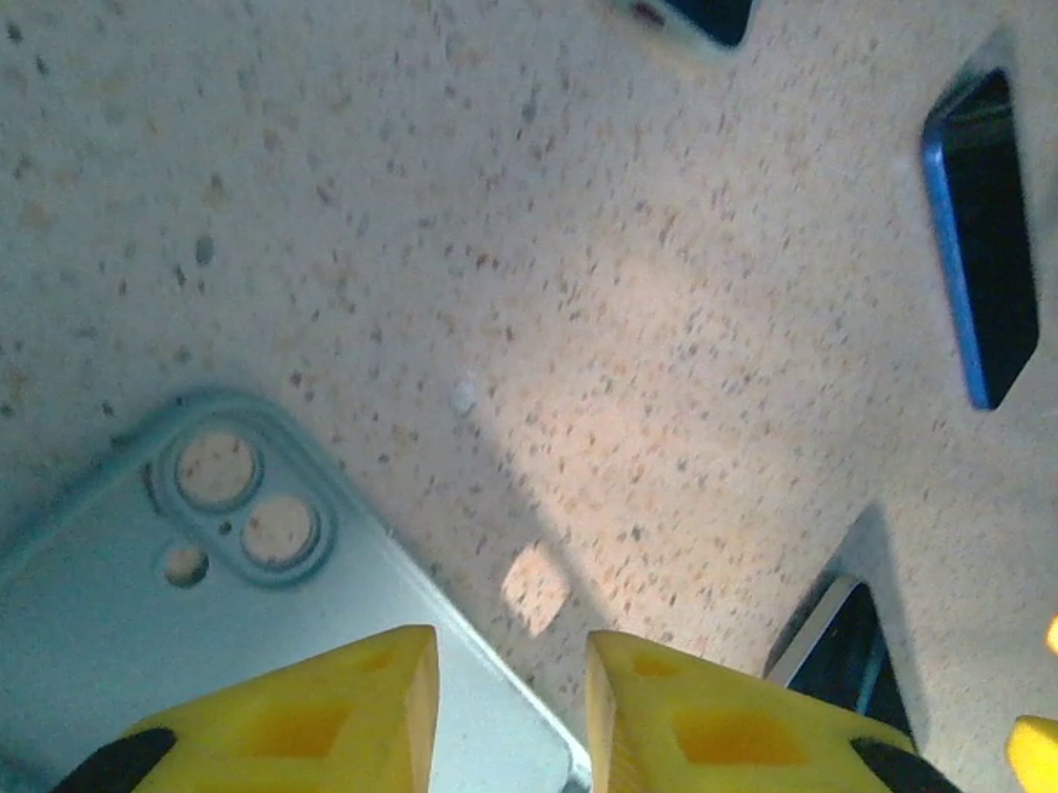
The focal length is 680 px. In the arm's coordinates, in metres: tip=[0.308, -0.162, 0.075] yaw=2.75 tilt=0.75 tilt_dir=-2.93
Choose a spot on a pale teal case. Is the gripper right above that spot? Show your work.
Pale teal case: pixel (73, 642)
Where the gripper would land: (331, 561)
Offset right in the picture ~ -0.047 m
Offset up in the picture ~ -0.006 m
Picture right, in the arm's axes = (cos(yaw), sin(yaw)) = (cos(2.75), sin(2.75)) = (-0.924, 0.382)
Picture up, in the arm's axes = (-sin(yaw), cos(yaw)) = (-0.382, -0.924)
Move = offset right * picture right + offset up * picture up = -0.047 * (-0.924, 0.382) + (-0.006) * (-0.382, -0.924) = (0.046, -0.012) m
Target = tip + move = (0.308, -0.162) + (0.046, -0.012) = (0.354, -0.174) m
Length of the move = sqrt(0.046**2 + (-0.012)**2) = 0.048 m
Lined up (within 0.02 m)? 0.048 >= 0.02, so no
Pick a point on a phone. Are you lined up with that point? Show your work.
Phone: pixel (971, 152)
Where the gripper would land: (331, 561)
Offset right in the picture ~ 0.280 m
Offset up in the picture ~ 0.133 m
Picture right, in the arm's axes = (cos(yaw), sin(yaw)) = (cos(2.75), sin(2.75)) = (-0.924, 0.382)
Picture up, in the arm's axes = (-sin(yaw), cos(yaw)) = (-0.382, -0.924)
Move = offset right * picture right + offset up * picture up = 0.280 * (-0.924, 0.382) + 0.133 * (-0.382, -0.924) = (-0.310, -0.016) m
Target = tip + move = (0.308, -0.162) + (-0.310, -0.016) = (-0.002, -0.178) m
Length of the move = sqrt((-0.310)**2 + (-0.016)**2) = 0.310 m
Lined up (within 0.02 m)? 0.310 >= 0.02, so no
